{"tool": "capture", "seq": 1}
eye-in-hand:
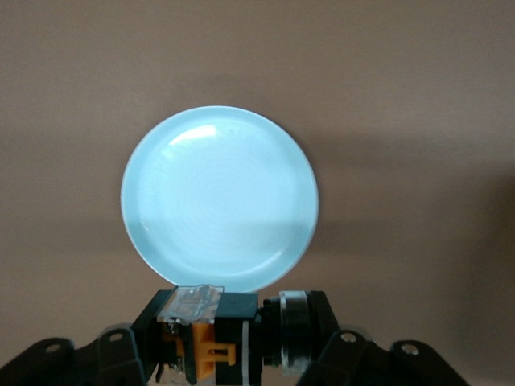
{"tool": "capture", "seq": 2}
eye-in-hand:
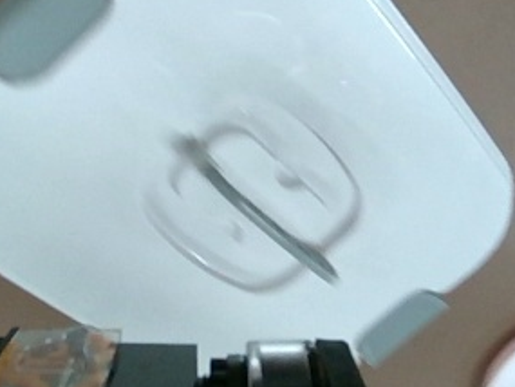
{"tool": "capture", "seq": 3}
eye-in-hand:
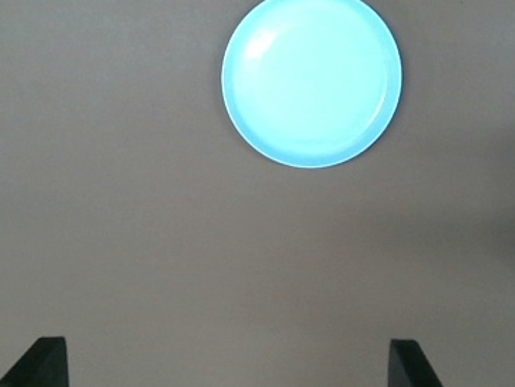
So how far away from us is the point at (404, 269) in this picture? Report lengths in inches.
23.9
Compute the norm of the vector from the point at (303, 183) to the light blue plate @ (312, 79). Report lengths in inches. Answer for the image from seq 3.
4.5
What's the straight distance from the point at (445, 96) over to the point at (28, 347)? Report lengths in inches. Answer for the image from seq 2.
11.4
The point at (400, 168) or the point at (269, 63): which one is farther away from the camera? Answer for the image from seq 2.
point at (400, 168)
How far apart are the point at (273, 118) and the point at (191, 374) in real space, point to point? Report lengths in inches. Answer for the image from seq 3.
12.8
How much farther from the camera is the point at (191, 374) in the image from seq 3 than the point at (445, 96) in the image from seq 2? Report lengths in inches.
11.4
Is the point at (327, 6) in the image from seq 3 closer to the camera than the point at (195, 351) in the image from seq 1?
No.
